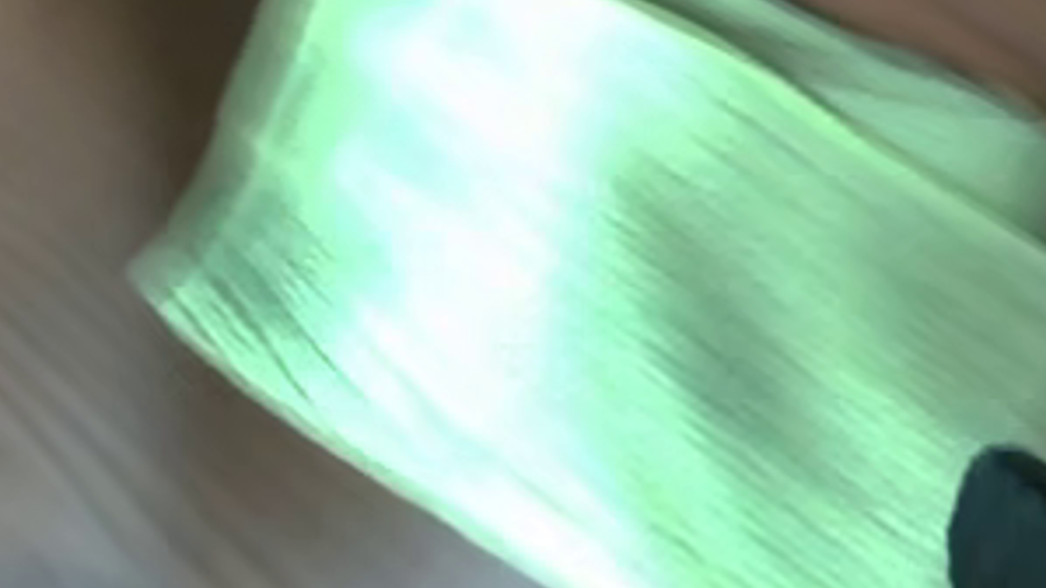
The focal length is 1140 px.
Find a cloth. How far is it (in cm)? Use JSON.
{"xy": [613, 243], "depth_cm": 21.3}
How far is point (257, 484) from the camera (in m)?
0.260
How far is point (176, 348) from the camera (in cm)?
27.7
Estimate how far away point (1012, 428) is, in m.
0.198
